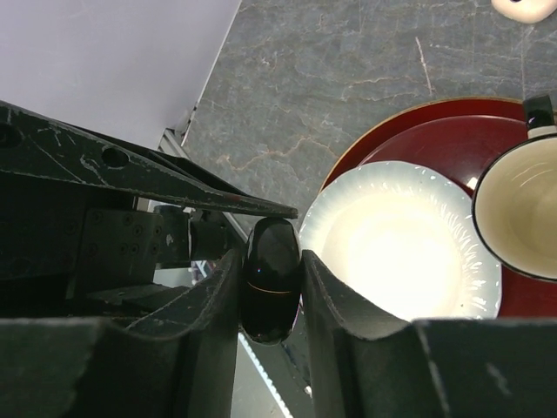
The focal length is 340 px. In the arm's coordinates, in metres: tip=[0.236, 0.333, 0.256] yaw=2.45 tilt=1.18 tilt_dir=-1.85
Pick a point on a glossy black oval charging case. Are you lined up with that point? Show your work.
Glossy black oval charging case: pixel (271, 279)
Going straight down, the gripper lands at: (443, 256)
Offset right in the image ~ 0.017 m (measured in the arm's xy plane; from this camera angle, the point appears left of the landing spot)
Offset up in the image ~ -0.008 m
Image right, in the arm's axes = (cos(yaw), sin(yaw)) = (cos(2.45), sin(2.45)) = (-0.770, 0.638)
Image up, in the arm's axes = (-sin(yaw), cos(yaw)) = (-0.638, -0.770)
Move = offset right * image right + offset up * image up = 0.017 * (-0.770, 0.638) + (-0.008) * (-0.638, -0.770) = (-0.008, 0.017) m
Target = tip + move = (0.236, 0.333) + (-0.008, 0.017) = (0.228, 0.350) m
Length of the move = sqrt((-0.008)**2 + 0.017**2) = 0.019 m
Lined up (within 0.02 m)? 0.019 < 0.02, so yes
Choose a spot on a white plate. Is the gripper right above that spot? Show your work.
White plate: pixel (392, 245)
Going straight down, the gripper lands at: (443, 256)
Offset right in the image ~ -0.051 m
Offset up in the image ~ 0.012 m
Image right, in the arm's axes = (cos(yaw), sin(yaw)) = (cos(2.45), sin(2.45)) = (-0.770, 0.638)
Image up, in the arm's axes = (-sin(yaw), cos(yaw)) = (-0.638, -0.770)
Move = offset right * image right + offset up * image up = -0.051 * (-0.770, 0.638) + 0.012 * (-0.638, -0.770) = (0.032, -0.042) m
Target = tip + move = (0.236, 0.333) + (0.032, -0.042) = (0.268, 0.291) m
Length of the move = sqrt(0.032**2 + (-0.042)**2) = 0.053 m
Lined up (within 0.02 m)? 0.053 >= 0.02, so no
